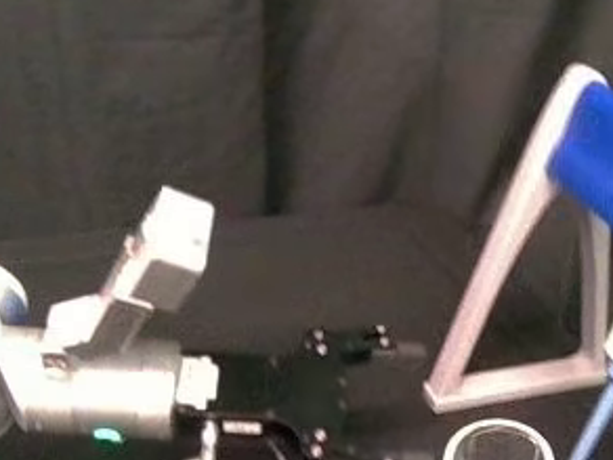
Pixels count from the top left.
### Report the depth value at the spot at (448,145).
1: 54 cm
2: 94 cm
2: 94 cm

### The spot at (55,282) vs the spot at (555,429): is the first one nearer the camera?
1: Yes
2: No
2: No

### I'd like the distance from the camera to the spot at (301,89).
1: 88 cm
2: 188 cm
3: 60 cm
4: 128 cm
1: 88 cm

